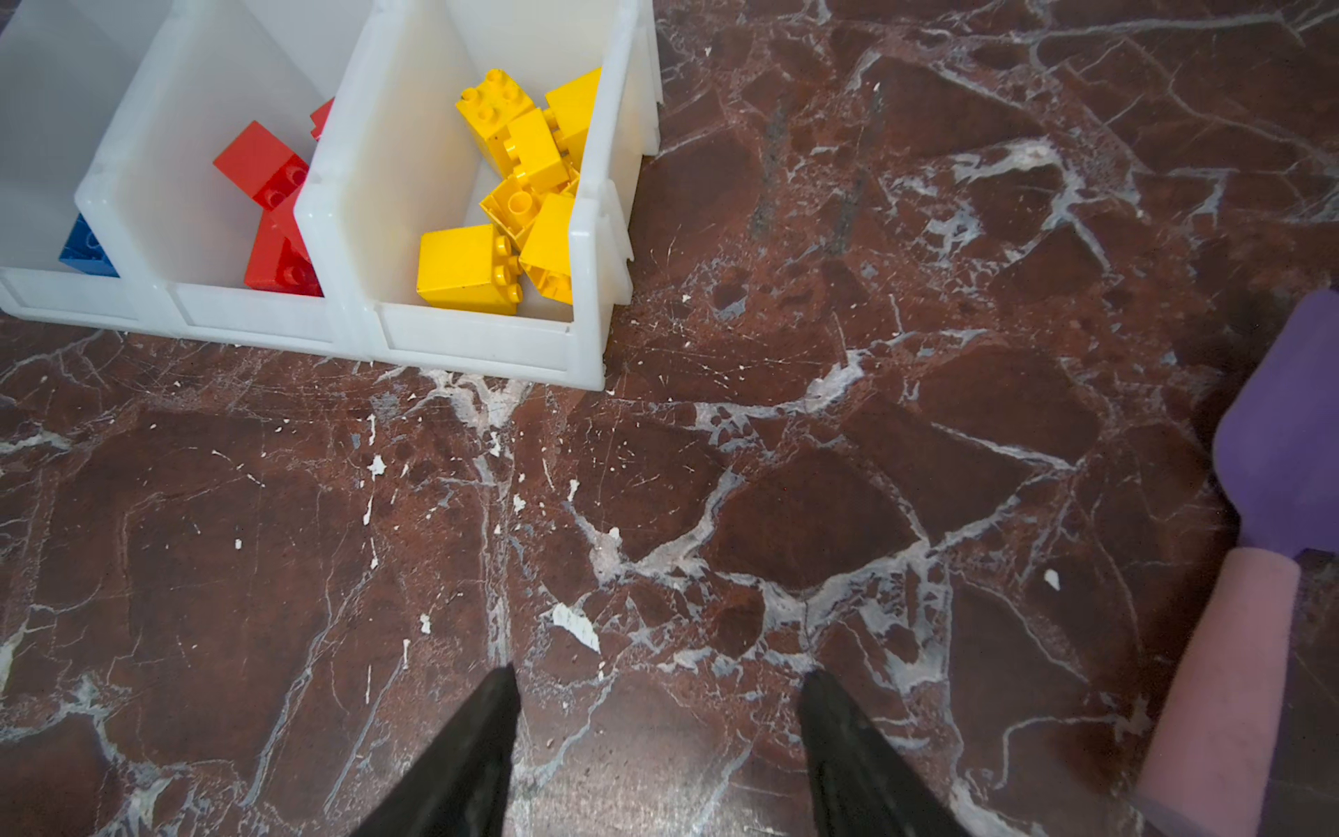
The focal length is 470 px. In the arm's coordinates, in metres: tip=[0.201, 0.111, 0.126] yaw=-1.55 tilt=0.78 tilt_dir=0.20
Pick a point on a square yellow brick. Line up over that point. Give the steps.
Square yellow brick: at (490, 102)
Spot straight below the gripper: (696, 624)
Error right in the image ~ -0.095 m
Error up in the image ~ 0.243 m
Image right, in the arm's axes = (cos(yaw), sin(yaw)) = (cos(-1.55), sin(-1.55)) = (0.021, -1.000)
Image up, in the arm's axes = (-sin(yaw), cos(yaw)) = (1.000, 0.021)
Move = error right * image right + error up * image up = -0.095 * (0.021, -1.000) + 0.243 * (1.000, 0.021) = (0.241, 0.100) m
New position = tip + move = (0.201, 0.111) + (0.241, 0.100) = (0.442, 0.211) m
Distance to move = sqrt(0.241**2 + 0.100**2) = 0.261 m
Already lined up (within 0.02 m)? 0.261 >= 0.02, so no
